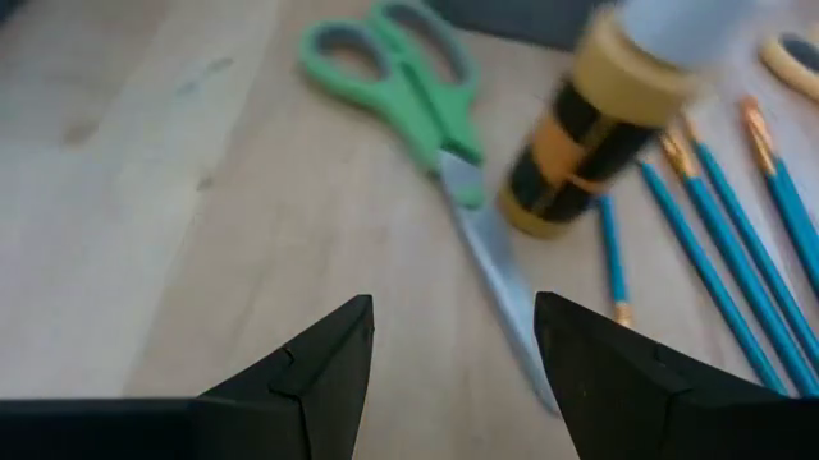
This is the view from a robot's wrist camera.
Query: To move the yellow-labelled bottle at [589, 134] away from the middle of the image, do I slide it left or right?
Result: Right
Query: Is this statement false or true: the yellow-labelled bottle at [589, 134] is not to the left of the green scissors at [416, 88]?
Result: True
Query: To make 'the green scissors at [416, 88] is ___ the camera than the yellow-labelled bottle at [589, 134]' false, which would you put in the blank, closer to or farther from?
Result: Closer to
Query: Which would a tape measure from the camera show a bigger reading for, the yellow-labelled bottle at [589, 134] or the green scissors at [416, 88]?
Result: The green scissors
